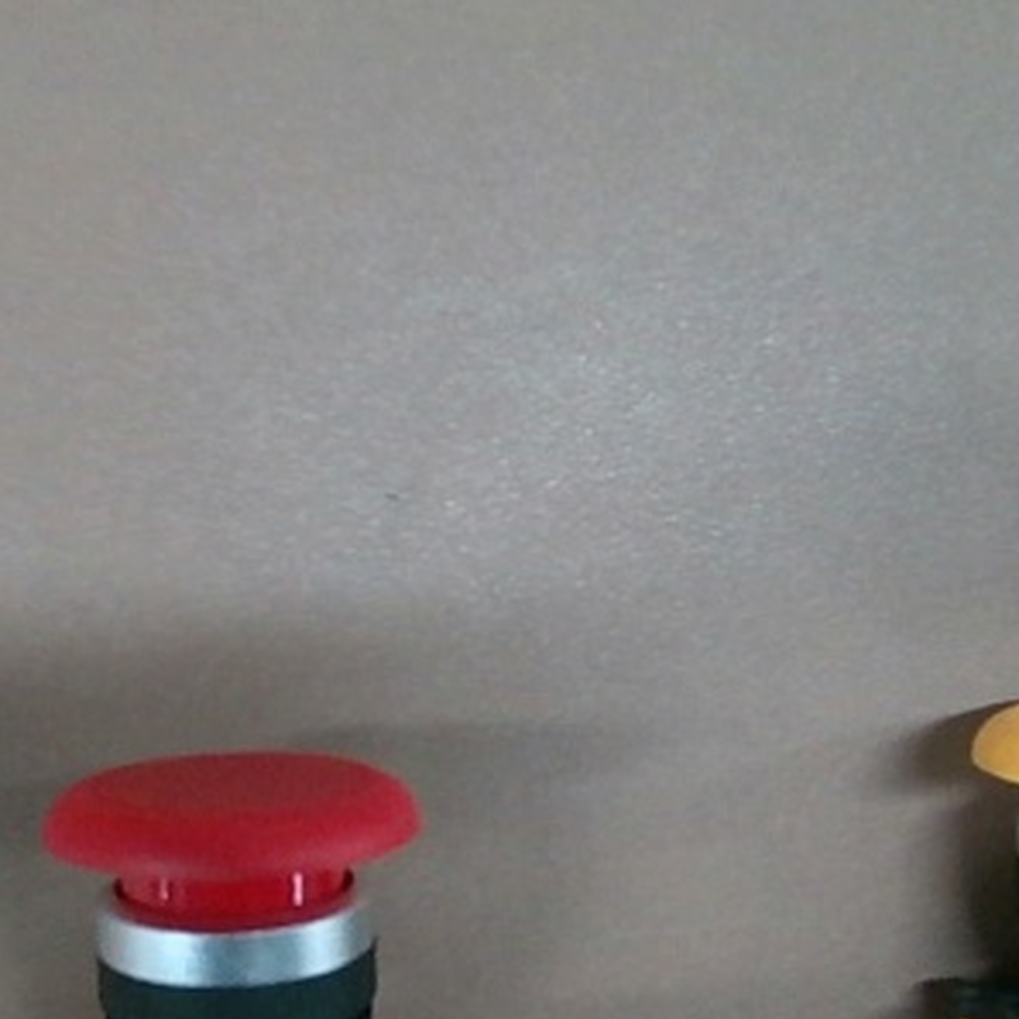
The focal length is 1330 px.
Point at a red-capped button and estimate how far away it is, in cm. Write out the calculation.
Pixel: (248, 838)
Endpoints: (46, 840), (410, 840)
Size in pixels = 410 - 46 = 364 px
Real size ~ 3.6 cm
Depth = focal length * real size / size in pixels = 1330 * 3.6 / 364 = 13.2 cm
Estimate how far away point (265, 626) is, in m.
0.169
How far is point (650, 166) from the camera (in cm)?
16.6
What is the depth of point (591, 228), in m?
0.166
